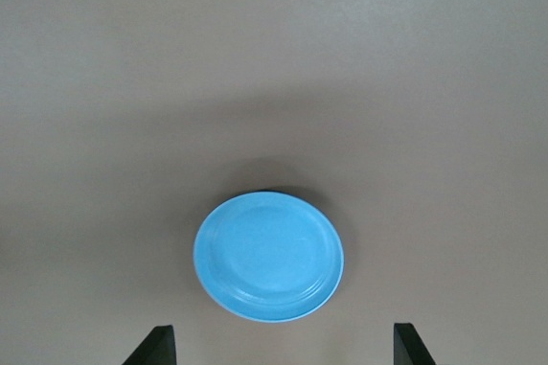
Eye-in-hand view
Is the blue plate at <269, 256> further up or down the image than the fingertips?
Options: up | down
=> up
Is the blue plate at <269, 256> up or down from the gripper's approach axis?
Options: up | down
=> down
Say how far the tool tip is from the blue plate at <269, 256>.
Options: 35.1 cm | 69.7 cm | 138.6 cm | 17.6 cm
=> 35.1 cm
